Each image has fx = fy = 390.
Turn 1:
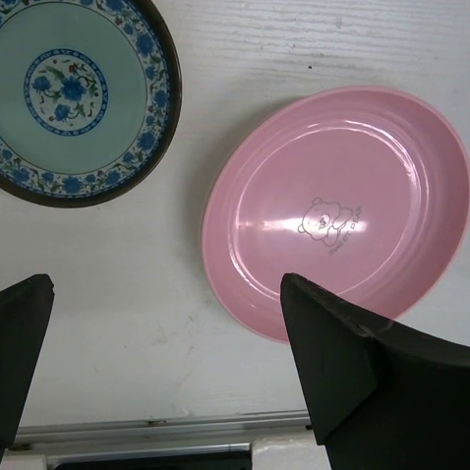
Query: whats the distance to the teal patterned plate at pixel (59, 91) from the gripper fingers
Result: 6.5in
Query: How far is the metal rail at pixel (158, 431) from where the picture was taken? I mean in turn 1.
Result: 14.6in
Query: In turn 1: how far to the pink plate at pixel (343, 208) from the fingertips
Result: 8.1in
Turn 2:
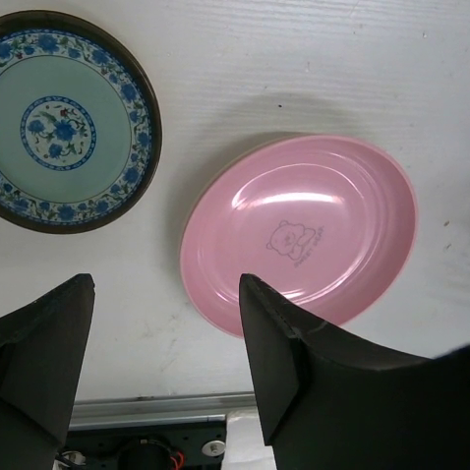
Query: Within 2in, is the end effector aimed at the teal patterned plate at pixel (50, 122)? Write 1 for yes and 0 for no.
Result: 0
